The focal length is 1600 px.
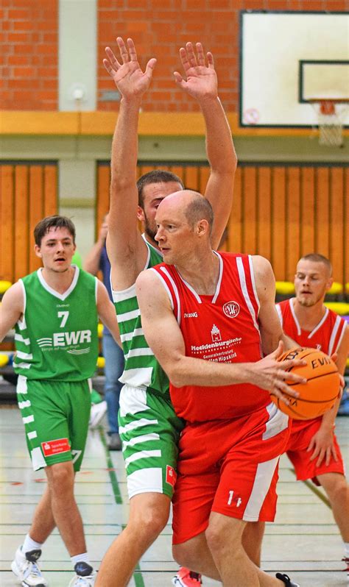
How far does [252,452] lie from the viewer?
5.89m

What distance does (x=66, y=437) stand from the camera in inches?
316

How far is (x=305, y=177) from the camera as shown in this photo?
2386 cm

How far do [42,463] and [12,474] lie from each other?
518cm

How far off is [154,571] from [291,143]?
15592 mm

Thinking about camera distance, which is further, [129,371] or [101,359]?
[101,359]

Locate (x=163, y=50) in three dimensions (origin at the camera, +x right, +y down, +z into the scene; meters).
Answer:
(-0.16, -3.57, 23.43)

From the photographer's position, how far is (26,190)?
23758 mm

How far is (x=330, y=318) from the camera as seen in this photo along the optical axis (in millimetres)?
8967

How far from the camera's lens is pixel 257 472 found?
232 inches

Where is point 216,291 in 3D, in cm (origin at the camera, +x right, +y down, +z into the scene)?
(15, -1, 581)

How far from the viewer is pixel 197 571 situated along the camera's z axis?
596 centimetres

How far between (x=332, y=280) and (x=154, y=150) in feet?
46.4

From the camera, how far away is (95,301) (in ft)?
28.6

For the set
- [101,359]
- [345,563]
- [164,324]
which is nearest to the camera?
[164,324]

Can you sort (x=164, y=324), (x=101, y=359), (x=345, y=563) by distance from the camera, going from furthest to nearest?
(x=101, y=359)
(x=345, y=563)
(x=164, y=324)

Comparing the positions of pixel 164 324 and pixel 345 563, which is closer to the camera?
pixel 164 324

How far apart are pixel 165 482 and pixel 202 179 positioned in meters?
18.3

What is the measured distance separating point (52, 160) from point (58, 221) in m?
15.1

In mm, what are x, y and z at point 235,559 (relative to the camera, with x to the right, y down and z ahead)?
(216, 937, 5623)

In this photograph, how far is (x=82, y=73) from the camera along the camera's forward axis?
23.3 m

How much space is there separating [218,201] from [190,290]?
4.30 feet

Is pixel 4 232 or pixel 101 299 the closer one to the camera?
pixel 101 299
